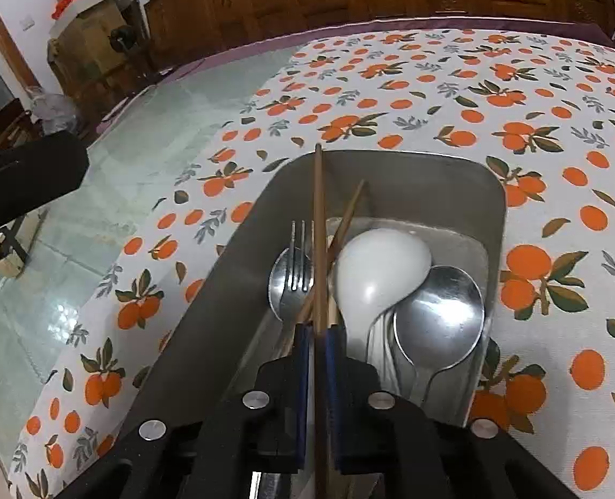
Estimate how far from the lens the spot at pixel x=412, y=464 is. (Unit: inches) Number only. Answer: 2.2
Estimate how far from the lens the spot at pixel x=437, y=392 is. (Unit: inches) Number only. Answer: 5.2
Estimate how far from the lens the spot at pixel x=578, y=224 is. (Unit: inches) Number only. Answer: 6.1
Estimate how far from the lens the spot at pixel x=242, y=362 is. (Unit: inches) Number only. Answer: 6.9
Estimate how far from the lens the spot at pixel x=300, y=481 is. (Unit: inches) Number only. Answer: 4.9
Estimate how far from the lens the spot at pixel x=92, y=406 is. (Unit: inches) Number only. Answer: 7.4
